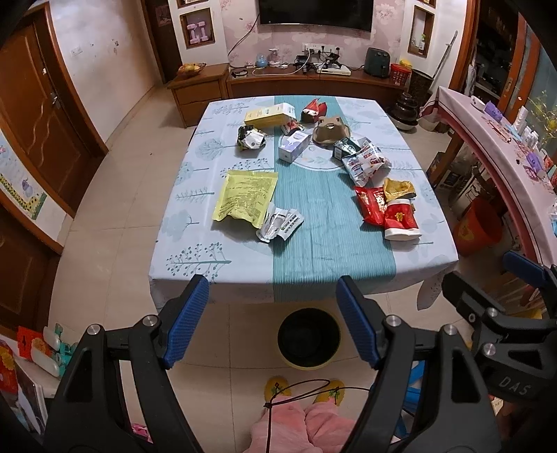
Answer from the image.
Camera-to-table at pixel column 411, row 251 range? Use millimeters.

374 millimeters

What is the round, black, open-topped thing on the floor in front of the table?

It looks like an empty black bin or bucket.

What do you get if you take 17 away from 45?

Taking 17 away from 45 leaves 28.

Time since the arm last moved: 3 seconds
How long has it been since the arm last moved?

3 seconds

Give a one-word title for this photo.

Tabletop

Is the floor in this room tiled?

Yes, the floor is covered in light-coloured tiles.

